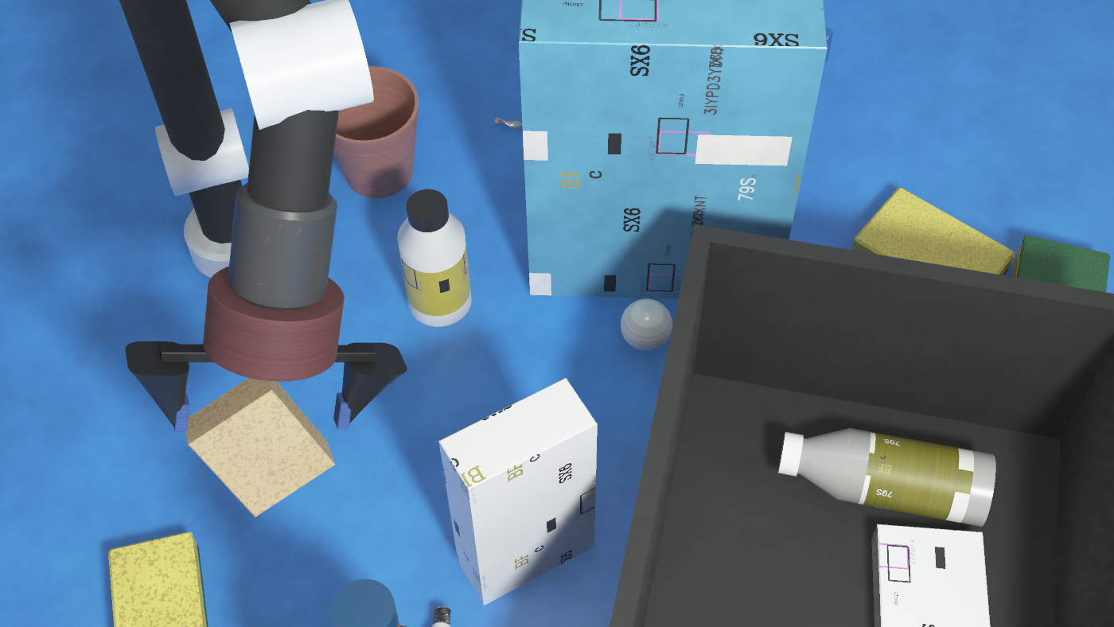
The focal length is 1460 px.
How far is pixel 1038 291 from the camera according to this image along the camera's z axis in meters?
0.949

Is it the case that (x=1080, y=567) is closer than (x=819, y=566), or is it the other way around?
(x=1080, y=567)

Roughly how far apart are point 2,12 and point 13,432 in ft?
1.493

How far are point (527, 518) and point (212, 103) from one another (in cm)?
37.0

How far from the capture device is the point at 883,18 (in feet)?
4.350

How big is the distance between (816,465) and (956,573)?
0.118m

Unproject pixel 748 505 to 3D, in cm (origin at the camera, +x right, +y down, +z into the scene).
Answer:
(13.8, 13.8, 105.0)

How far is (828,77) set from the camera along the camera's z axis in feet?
4.219

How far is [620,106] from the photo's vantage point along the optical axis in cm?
97.1

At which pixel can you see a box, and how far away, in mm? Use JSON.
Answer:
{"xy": [522, 489], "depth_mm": 905}

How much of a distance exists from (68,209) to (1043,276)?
0.788m

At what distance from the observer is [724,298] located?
102.4cm

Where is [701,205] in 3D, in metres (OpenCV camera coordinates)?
(0.105, -0.078, 1.055)

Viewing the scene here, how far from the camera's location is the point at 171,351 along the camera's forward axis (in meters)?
0.763

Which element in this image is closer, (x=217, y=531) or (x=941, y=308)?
(x=941, y=308)

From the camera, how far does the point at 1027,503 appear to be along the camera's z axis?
1048 mm

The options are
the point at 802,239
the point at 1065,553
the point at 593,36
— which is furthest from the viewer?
the point at 802,239

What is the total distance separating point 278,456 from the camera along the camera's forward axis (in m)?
0.803
